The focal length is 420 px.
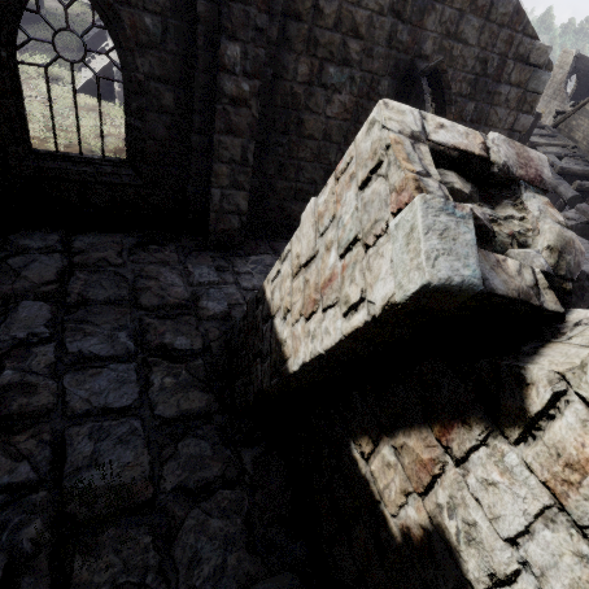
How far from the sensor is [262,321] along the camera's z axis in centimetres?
460

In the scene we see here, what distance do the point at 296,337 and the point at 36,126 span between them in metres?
17.0

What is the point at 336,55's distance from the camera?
8228 millimetres

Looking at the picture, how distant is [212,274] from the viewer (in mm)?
8133

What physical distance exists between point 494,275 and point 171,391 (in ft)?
15.7

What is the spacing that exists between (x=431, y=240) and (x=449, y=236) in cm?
11

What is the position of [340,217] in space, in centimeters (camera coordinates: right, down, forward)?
(33, -52, 288)

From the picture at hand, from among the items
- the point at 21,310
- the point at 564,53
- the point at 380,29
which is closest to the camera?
the point at 21,310

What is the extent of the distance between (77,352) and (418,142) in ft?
17.9

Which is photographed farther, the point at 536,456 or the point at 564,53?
the point at 564,53

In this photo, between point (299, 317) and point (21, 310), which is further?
point (21, 310)

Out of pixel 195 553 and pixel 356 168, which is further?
pixel 195 553

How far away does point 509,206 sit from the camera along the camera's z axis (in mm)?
2647

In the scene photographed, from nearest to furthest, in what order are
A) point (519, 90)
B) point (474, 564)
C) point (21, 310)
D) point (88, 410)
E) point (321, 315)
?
1. point (474, 564)
2. point (321, 315)
3. point (88, 410)
4. point (21, 310)
5. point (519, 90)

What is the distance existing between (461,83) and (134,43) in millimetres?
6648

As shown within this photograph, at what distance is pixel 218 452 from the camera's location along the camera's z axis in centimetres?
514

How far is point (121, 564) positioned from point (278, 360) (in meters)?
2.53

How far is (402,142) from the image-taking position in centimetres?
235

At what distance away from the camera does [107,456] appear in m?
4.87

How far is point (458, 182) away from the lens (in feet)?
8.21

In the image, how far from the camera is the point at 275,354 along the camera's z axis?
13.0ft

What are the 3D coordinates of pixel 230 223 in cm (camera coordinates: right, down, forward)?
(-125, -138, 867)

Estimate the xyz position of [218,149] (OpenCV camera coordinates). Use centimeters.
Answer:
(-132, -256, 787)
